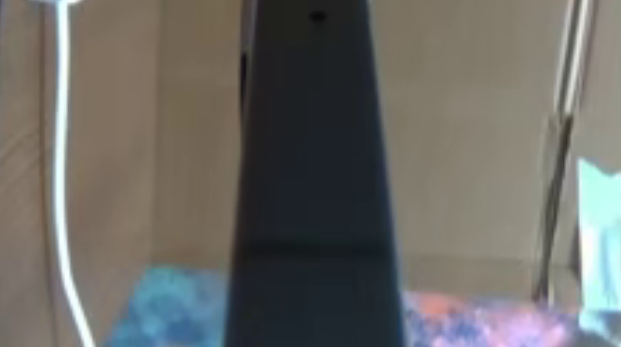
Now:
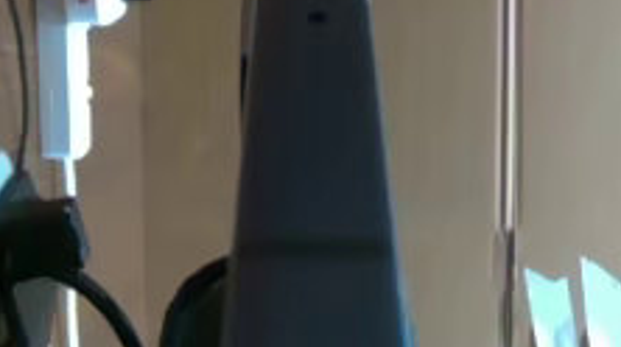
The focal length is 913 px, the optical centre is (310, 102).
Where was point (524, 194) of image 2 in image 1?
[590, 76]
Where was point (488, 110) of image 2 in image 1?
out of view
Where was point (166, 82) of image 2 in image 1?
out of view
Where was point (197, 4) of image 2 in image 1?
out of view
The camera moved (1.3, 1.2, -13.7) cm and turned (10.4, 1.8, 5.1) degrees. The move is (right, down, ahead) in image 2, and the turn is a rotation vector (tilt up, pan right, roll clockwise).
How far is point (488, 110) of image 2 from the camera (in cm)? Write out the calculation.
In image 1: out of view, so can't triangulate
Depth by eye ≈ 108.9 cm
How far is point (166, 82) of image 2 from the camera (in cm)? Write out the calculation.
In image 1: out of view, so can't triangulate
Depth by eye ≈ 108.6 cm
